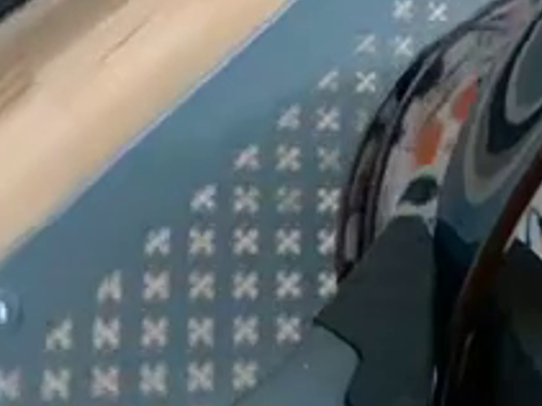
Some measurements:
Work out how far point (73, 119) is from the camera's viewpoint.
Depth: 36.8 centimetres.
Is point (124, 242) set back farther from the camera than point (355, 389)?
yes
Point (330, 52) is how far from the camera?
Its depth is about 24.8 centimetres.
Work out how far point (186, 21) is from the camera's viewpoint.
38.3 centimetres, roughly.
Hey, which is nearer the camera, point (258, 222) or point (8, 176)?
Looks like point (258, 222).
